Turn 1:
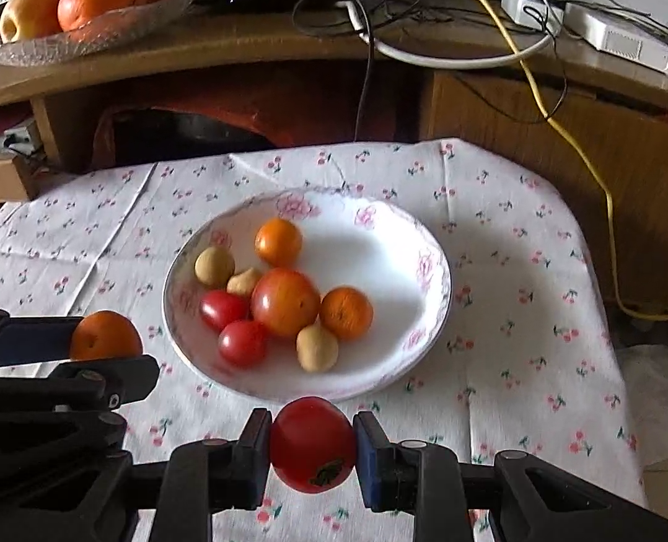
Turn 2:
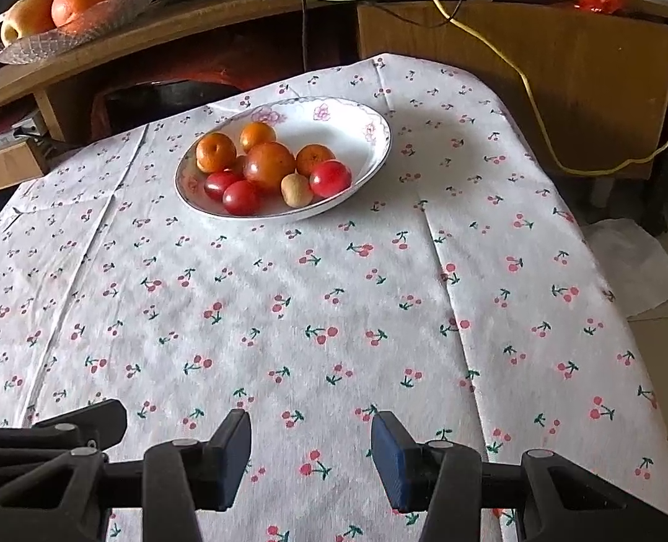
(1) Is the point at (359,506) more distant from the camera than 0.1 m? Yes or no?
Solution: Yes
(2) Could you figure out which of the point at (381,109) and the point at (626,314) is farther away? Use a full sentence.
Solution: Ranking the point at (381,109) and the point at (626,314) by depth, the farther comes out as the point at (626,314).
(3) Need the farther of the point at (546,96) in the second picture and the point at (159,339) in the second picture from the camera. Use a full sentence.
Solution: Given the point at (546,96) in the second picture and the point at (159,339) in the second picture, the farther one from the lens is the point at (546,96) in the second picture.
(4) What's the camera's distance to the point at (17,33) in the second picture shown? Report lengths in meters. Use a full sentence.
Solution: The point at (17,33) in the second picture shown is at a depth of 0.407 m.
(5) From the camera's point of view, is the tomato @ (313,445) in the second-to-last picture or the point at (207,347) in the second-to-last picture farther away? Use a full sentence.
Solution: Of the point at (207,347) in the second-to-last picture and the tomato @ (313,445) in the second-to-last picture, the more distant from the viewpoint is the point at (207,347) in the second-to-last picture.
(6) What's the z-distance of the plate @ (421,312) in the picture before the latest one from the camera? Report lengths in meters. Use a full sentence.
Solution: Measured from the camera, the plate @ (421,312) in the picture before the latest one is 0.281 m away.
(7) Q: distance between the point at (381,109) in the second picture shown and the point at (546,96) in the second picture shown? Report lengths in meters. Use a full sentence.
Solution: The point at (381,109) in the second picture shown and the point at (546,96) in the second picture shown are 0.225 m apart.
